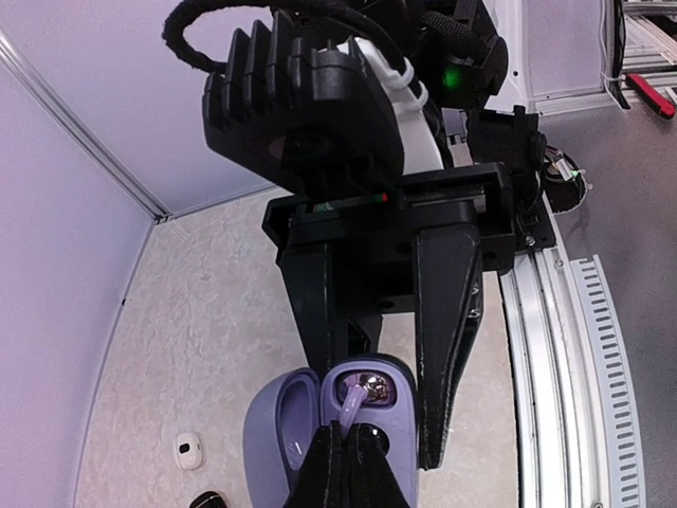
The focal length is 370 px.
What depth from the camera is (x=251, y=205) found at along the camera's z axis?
0.69m

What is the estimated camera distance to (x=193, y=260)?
0.67m

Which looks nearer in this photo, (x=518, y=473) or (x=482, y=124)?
(x=518, y=473)

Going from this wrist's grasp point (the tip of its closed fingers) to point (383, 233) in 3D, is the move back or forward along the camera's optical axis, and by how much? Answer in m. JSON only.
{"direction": "forward", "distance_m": 0.033}

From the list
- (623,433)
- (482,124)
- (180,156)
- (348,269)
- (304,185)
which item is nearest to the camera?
(304,185)

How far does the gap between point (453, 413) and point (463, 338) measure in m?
0.26

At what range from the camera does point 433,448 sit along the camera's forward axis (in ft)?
0.34

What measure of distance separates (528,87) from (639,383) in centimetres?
33.0

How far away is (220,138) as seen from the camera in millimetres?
73

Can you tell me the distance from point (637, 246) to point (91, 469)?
90.5 centimetres

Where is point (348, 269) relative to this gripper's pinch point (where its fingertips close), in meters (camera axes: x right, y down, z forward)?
(0.002, -0.045, 0.049)

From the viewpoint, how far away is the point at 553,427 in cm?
30.2

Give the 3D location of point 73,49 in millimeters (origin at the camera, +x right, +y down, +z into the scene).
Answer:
(-502, -388, 504)

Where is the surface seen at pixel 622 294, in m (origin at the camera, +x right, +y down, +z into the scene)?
(0.320, 0.045, 0.338)

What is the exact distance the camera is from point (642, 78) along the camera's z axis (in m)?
0.46

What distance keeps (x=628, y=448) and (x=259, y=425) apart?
0.37 metres

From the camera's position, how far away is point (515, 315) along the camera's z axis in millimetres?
387

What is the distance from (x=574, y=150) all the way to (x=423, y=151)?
48.2cm

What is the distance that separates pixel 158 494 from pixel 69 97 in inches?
29.90

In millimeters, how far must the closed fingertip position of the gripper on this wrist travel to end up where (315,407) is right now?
13

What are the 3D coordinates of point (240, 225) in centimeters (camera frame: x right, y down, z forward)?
(-18.2, -5.3, 67.0)

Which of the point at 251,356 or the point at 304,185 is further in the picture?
the point at 251,356

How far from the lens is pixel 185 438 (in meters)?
0.43

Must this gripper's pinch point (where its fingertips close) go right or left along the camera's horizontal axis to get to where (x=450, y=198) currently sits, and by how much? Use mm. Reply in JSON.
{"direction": "right", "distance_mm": 39}

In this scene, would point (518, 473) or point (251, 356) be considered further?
point (251, 356)

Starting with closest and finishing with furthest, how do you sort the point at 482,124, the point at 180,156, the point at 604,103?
the point at 482,124 → the point at 604,103 → the point at 180,156

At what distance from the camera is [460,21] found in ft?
0.63
